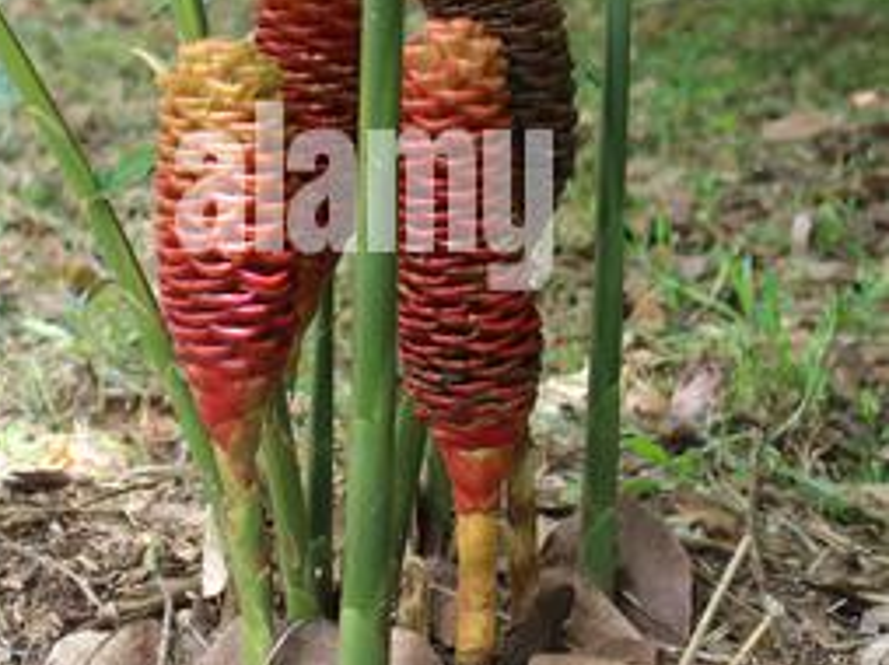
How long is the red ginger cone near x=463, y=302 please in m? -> 0.3
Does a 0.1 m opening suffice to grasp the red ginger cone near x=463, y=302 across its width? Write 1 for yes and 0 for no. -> 1
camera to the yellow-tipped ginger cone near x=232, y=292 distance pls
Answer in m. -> 1.4
